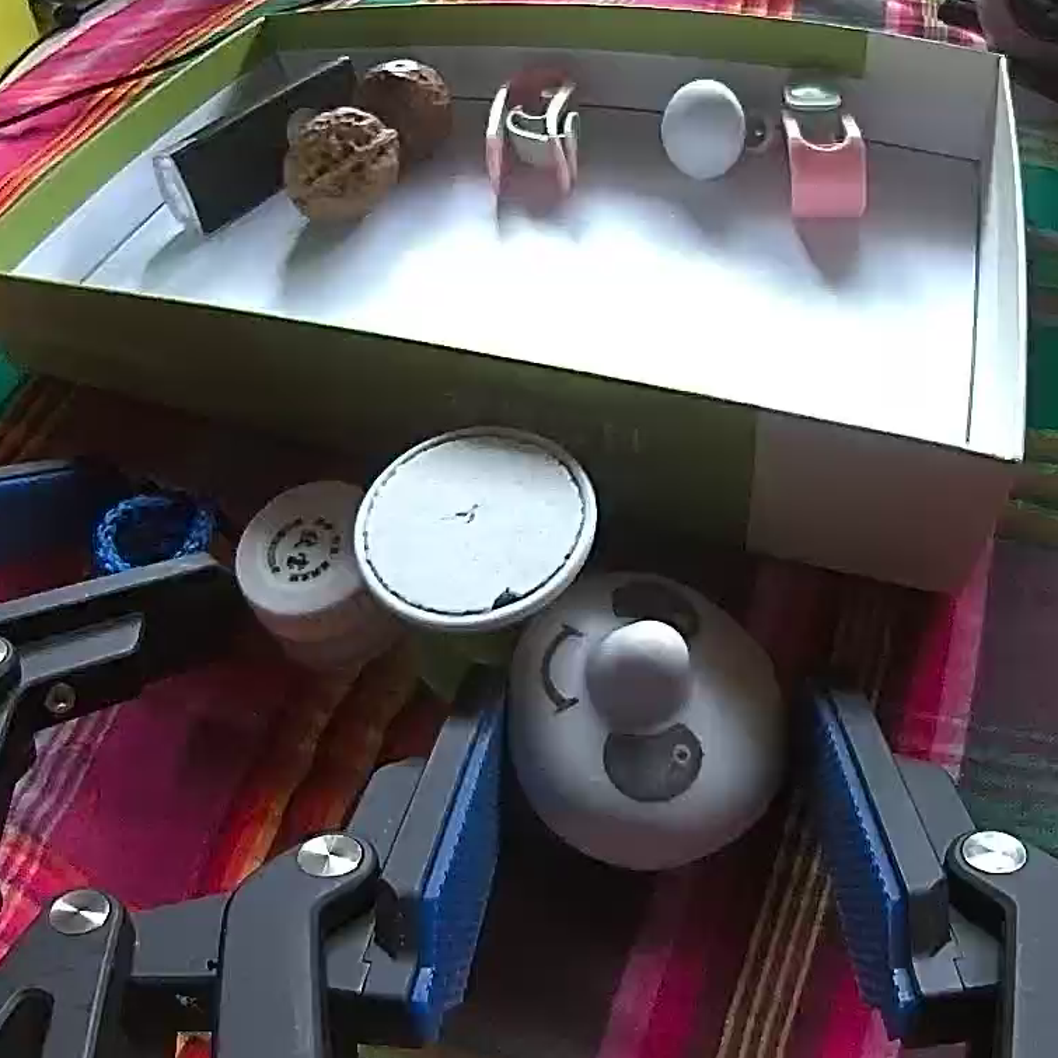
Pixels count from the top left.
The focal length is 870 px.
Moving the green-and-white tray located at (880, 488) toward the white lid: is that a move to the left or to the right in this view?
Left
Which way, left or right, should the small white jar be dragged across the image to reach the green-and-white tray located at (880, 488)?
Right
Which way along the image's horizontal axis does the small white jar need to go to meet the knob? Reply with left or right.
Right
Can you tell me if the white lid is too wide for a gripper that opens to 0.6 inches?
Yep
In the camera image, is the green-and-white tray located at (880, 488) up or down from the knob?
Up
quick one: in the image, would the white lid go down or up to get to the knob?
Down
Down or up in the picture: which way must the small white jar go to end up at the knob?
Down
